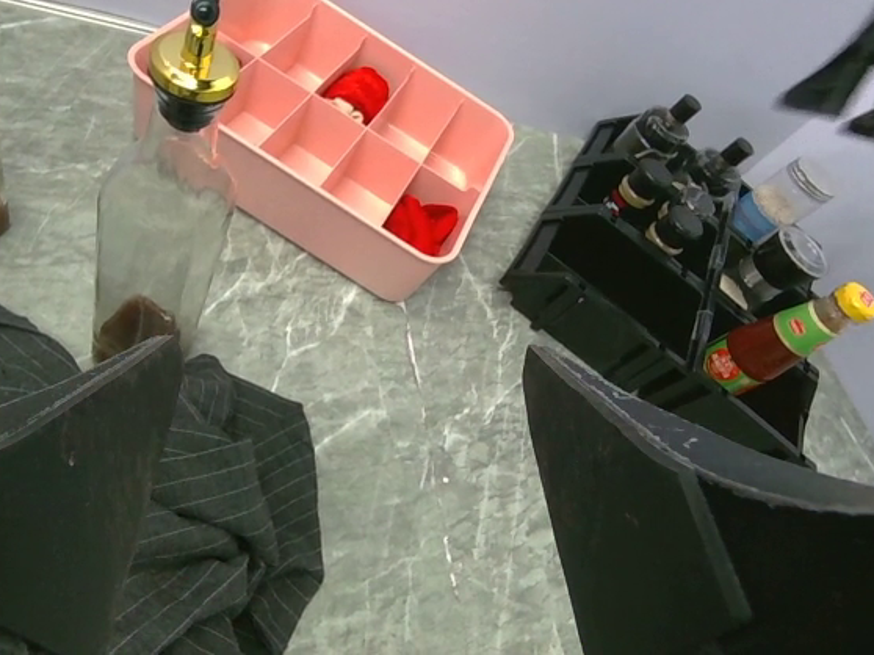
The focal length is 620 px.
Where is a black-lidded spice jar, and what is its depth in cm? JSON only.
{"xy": [678, 227], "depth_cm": 60.3}
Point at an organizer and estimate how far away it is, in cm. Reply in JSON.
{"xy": [675, 303], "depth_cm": 62.6}
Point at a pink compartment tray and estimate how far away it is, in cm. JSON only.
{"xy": [278, 24], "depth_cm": 64.1}
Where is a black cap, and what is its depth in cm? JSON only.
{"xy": [688, 105], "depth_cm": 68.3}
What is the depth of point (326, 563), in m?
0.410
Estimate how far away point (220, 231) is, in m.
0.325
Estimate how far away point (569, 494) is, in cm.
11.3
